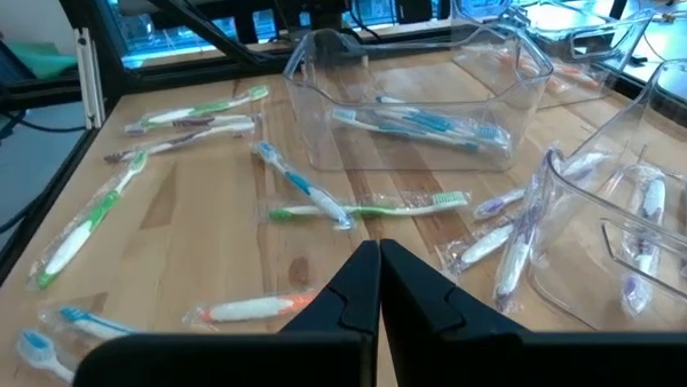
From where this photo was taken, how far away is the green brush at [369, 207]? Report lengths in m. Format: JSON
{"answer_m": 0.347}

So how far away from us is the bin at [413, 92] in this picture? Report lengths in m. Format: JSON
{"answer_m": 0.545}

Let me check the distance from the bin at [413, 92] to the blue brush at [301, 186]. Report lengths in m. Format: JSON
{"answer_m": 0.267}

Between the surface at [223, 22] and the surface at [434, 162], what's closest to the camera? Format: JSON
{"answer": "surface at [434, 162]"}

